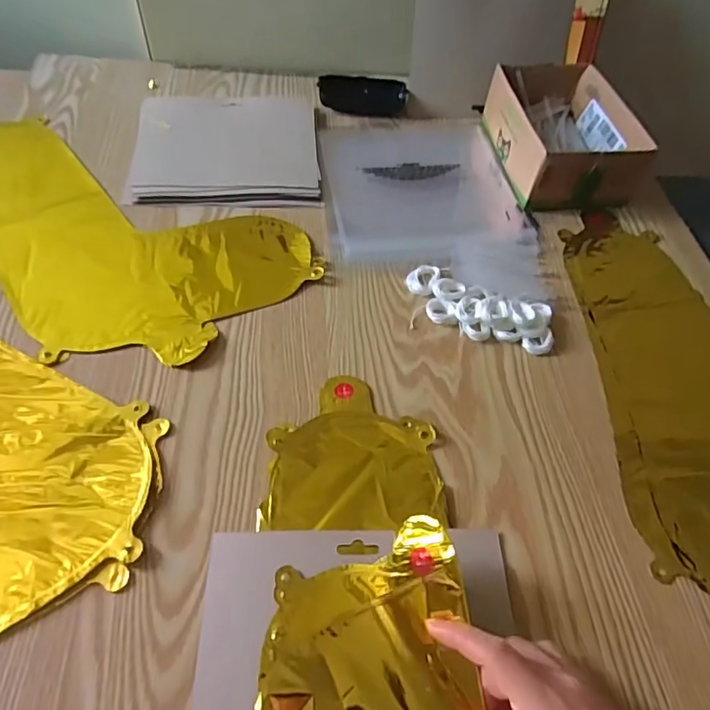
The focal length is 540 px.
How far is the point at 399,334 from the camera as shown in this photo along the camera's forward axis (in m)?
0.481

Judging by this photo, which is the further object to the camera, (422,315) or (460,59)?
(460,59)

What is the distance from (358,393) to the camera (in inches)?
17.20

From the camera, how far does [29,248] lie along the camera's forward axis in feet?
1.687

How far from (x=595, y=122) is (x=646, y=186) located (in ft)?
0.321

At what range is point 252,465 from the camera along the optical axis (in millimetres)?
395

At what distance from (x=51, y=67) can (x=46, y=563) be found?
0.669m

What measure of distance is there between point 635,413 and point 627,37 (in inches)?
27.19

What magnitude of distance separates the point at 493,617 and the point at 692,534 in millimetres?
157

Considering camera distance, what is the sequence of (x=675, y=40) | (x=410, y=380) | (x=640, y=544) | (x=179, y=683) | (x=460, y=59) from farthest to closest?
(x=675, y=40) > (x=460, y=59) > (x=410, y=380) > (x=640, y=544) > (x=179, y=683)

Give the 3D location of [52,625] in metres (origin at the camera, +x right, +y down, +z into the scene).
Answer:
(-0.183, 0.164, 0.326)

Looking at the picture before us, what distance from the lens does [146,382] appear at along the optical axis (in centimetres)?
43.3

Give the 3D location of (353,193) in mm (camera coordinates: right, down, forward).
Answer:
(-1, -179, 597)

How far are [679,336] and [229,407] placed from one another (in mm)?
405

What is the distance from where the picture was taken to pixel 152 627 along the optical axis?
32.7 cm

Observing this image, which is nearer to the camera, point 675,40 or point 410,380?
point 410,380

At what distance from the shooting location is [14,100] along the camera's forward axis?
667 mm

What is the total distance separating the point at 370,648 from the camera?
12.73 inches

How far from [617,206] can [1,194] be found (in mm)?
671

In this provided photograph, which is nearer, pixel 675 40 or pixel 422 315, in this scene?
pixel 422 315

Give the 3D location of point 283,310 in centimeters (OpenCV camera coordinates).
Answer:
(-6.5, -4.1, 48.8)

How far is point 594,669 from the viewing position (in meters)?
0.327

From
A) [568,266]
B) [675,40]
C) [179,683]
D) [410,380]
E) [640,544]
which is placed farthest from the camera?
[675,40]
